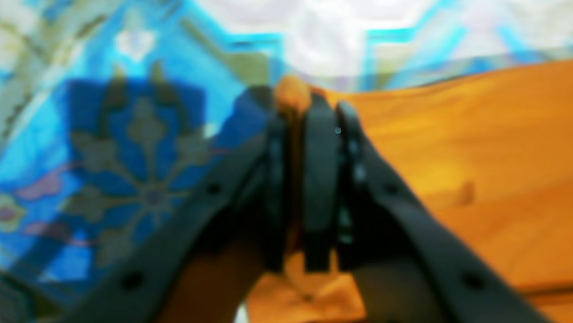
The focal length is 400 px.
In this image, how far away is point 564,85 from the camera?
0.148 m

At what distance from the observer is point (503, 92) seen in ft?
0.477

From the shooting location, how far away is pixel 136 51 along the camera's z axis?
133 millimetres

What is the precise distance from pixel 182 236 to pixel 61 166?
3.34 inches

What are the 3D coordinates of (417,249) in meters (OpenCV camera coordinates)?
(0.023, 0.015, 0.069)

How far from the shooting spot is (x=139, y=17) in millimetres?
130

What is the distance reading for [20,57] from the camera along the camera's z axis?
0.129 metres

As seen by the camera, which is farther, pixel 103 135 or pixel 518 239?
pixel 518 239

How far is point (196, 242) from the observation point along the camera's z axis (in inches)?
2.91

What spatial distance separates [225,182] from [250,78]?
0.196 ft

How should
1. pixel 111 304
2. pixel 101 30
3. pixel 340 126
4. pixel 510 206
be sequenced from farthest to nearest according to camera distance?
pixel 510 206
pixel 101 30
pixel 340 126
pixel 111 304

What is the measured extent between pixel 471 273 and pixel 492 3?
0.391ft

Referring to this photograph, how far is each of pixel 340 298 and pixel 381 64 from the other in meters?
0.088

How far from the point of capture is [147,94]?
0.447 feet

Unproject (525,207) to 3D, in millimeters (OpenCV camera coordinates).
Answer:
(98, 19, 158)

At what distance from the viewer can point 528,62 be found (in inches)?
5.82

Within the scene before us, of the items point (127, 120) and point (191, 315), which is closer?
point (191, 315)

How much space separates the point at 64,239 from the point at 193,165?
5.1cm

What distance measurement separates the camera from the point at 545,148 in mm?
152

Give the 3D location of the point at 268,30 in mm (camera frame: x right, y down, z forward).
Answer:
(-6, -44, 136)

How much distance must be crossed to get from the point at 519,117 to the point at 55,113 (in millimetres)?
165

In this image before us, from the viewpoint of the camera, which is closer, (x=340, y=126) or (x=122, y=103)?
(x=340, y=126)

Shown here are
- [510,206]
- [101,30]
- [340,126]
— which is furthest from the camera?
[510,206]
